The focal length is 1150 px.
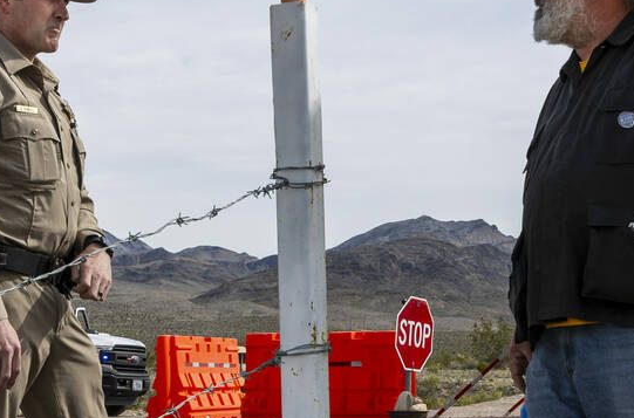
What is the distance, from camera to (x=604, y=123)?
112 inches

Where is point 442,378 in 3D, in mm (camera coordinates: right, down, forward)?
(2490, 3373, 22544)

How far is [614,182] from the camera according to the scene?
9.14 feet

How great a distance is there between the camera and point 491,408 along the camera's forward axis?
15.7 m

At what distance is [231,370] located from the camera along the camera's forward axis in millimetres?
15907

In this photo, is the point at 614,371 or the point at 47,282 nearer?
the point at 614,371

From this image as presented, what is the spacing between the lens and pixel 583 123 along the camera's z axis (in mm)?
2923

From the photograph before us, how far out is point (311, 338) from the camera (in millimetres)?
2668

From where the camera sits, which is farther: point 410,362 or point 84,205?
point 410,362

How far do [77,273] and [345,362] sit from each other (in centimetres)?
1065

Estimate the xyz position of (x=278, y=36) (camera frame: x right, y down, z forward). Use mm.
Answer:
(-89, -399, 2724)

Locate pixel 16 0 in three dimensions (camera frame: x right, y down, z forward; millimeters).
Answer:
(-945, -654, 3737)

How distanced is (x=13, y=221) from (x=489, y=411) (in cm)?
1229

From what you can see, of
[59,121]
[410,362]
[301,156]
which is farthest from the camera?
[410,362]

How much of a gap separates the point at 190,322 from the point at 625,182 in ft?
239

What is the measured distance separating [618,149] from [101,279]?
1.74m

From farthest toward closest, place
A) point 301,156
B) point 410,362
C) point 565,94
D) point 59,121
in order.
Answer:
point 410,362 > point 59,121 > point 565,94 > point 301,156

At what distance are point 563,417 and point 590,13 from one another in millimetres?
1070

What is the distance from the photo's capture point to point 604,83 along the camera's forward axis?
9.65ft

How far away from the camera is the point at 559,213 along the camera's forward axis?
287cm

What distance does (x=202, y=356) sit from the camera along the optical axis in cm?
1526

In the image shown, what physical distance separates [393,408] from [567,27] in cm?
1099

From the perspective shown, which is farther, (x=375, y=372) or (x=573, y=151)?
(x=375, y=372)
